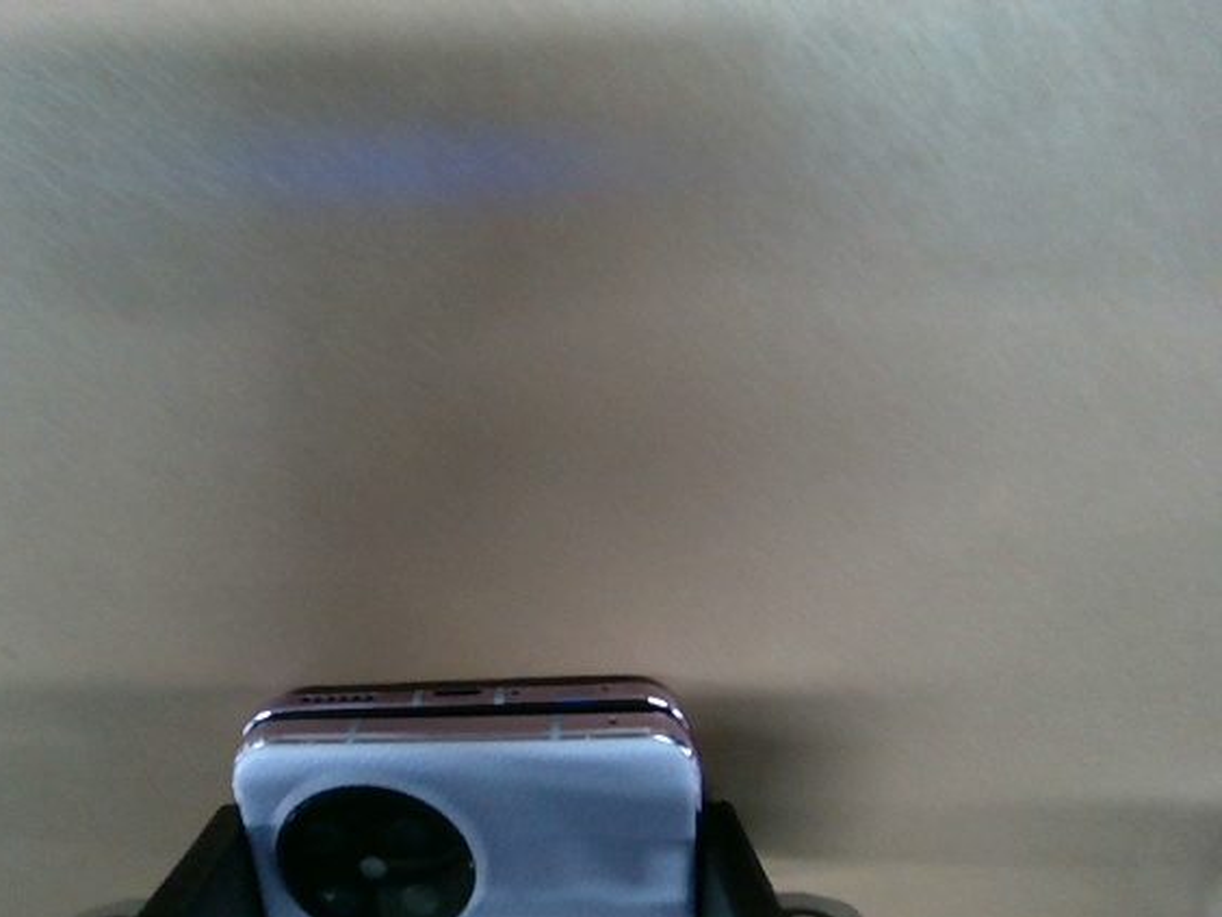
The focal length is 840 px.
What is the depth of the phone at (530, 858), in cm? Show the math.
Physical size ≈ 7.0 cm
Edges: (254, 858), (694, 858)
Size in pixels = 694 - 254 = 440 px
Distance from the camera = focal length * physical size / size in pixels = 840 * 7.0 / 440 = 13.4 cm
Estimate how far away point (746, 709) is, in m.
0.135
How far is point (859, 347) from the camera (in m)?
0.108
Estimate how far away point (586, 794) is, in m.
0.127
